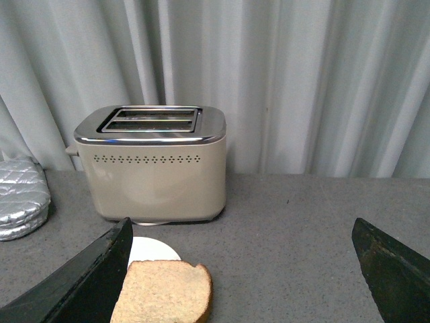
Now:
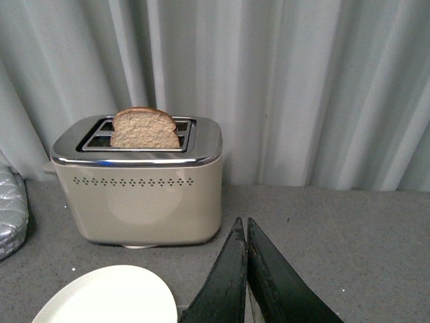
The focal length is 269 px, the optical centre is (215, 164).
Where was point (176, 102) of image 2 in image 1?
[183, 95]
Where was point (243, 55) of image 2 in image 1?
[244, 50]
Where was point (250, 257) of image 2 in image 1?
on the gripper
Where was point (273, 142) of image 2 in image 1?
[273, 132]
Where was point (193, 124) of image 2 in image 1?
[200, 111]
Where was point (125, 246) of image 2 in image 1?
[137, 223]
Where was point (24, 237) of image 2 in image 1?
[46, 216]
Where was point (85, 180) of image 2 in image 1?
[104, 157]
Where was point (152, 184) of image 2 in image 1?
[163, 161]
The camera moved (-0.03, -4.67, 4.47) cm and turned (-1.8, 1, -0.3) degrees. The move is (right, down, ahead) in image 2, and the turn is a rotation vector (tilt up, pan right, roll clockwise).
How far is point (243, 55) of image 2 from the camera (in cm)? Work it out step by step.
In image 1: (244, 50)
Lens distortion: small
Without the rotation = (244, 50) rotated by (1.8, -1, 0.3) degrees = (240, 40)
Shift in y = 40 - 55 = -15 px
Pixels from centre = 40 - 164 = -124 px
Depth = (focal length * move down - pixels from centre * move ahead) / shift = (269 * (-4.67) - (-124) * 4.47) / (-15) = (-1256.23 - (-554.28)) / (-15) = -701.95 / (-15) = 46.8 cm
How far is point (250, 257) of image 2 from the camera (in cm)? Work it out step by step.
In image 1: it moves with the camera, so can't triangulate
Depth ~ 8.1 cm
